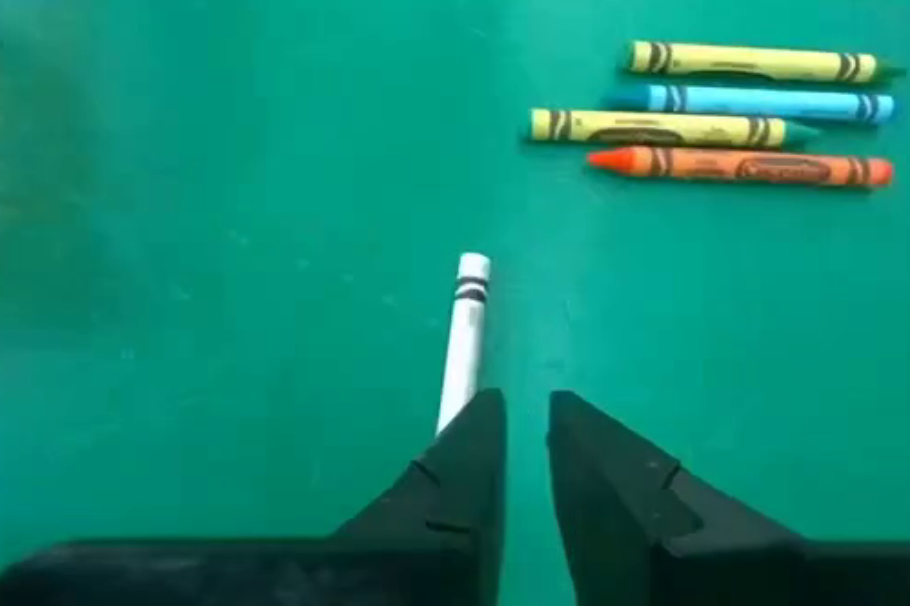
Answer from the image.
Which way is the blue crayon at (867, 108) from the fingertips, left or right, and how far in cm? 11.1 cm to the right
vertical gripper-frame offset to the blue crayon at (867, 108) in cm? 5.3 cm up
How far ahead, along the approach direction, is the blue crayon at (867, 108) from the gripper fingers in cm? 9.6 cm
